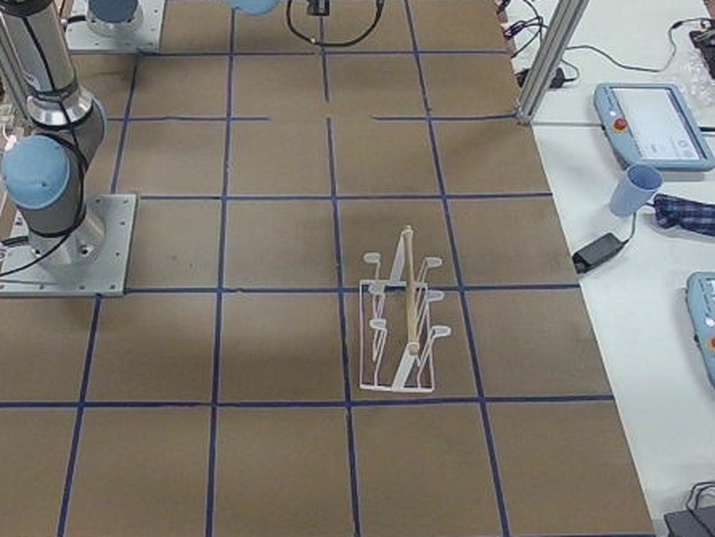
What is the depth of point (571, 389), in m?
1.07
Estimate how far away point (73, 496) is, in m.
0.98
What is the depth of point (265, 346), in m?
1.12
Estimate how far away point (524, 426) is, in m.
1.04
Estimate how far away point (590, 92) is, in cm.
155.2
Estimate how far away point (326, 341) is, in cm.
112.3
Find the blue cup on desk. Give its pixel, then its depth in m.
(640, 180), 1.315 m
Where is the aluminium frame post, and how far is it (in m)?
(577, 7), 1.147 m
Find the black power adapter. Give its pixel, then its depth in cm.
(584, 259), 127.9 cm
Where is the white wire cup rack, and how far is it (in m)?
(394, 311), 1.146 m
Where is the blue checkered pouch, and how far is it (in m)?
(670, 211), 1.330 m
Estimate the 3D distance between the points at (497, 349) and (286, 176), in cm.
58.7
